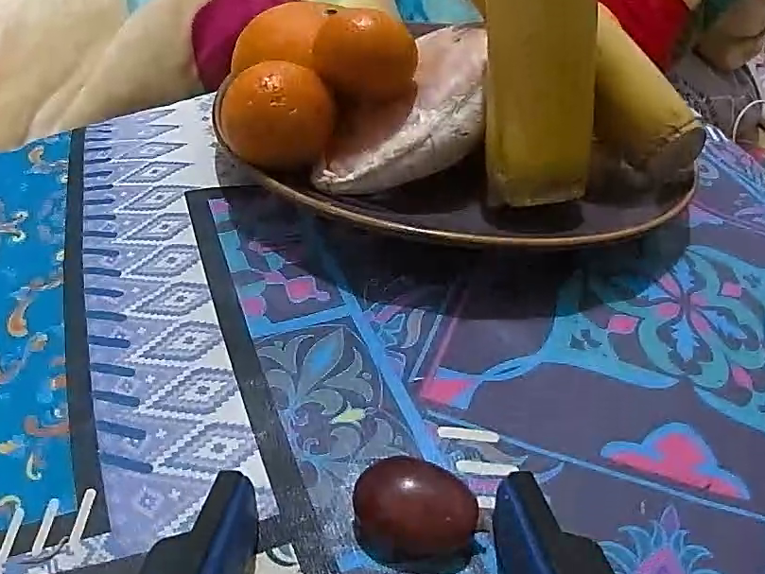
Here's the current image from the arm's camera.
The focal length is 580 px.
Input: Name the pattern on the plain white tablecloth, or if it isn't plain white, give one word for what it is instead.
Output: Patterned
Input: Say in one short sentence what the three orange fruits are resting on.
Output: They are on a dark plate with a thin, lighter rim.
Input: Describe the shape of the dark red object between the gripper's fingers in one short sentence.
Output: It is a smooth oval, a bit like an egg.
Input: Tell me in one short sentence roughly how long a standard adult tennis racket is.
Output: A standard adult tennis racket is about 69 centimetres (27 inches) long.
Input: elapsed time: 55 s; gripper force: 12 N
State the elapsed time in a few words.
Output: 55 seconds
